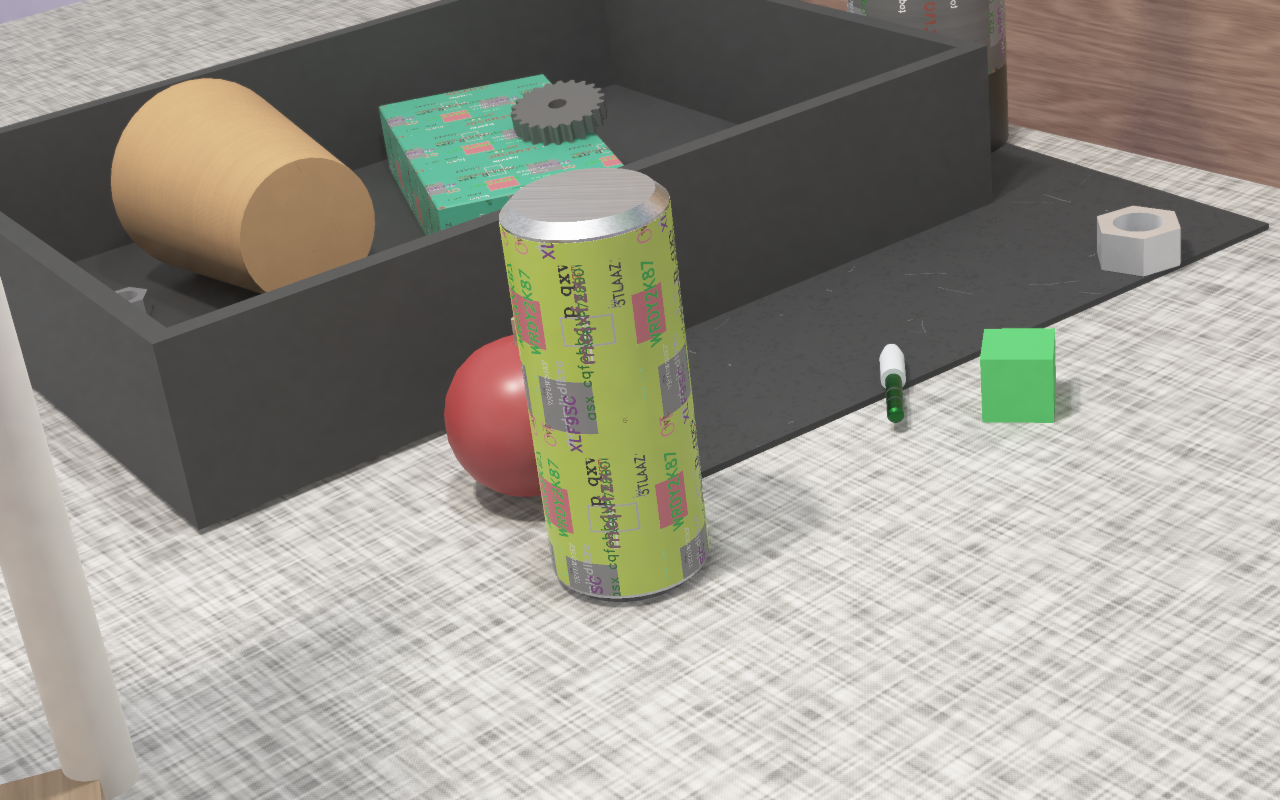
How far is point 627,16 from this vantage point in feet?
3.550

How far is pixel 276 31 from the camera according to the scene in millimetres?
1324

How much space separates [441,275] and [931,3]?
309 millimetres

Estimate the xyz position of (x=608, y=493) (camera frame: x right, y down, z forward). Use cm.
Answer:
(-1.0, 2.9, 61.9)

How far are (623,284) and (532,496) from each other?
146 millimetres

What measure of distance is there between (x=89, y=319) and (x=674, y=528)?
24.9 cm

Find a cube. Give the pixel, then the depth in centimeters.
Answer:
[1018, 375], 71.1 centimeters

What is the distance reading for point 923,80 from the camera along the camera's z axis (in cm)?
85.4

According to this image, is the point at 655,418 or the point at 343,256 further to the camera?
the point at 343,256

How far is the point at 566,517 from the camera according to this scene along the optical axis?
0.630m

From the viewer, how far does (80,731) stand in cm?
56.6

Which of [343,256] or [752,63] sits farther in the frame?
[752,63]

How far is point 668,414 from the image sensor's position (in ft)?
2.018

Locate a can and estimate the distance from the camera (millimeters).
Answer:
[607,380], 601 millimeters

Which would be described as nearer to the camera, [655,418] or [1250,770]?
[1250,770]

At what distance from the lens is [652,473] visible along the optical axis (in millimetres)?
619

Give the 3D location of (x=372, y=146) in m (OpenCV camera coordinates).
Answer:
(-0.141, -0.134, 1.038)

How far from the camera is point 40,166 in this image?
36.84 inches

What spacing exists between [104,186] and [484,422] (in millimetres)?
368
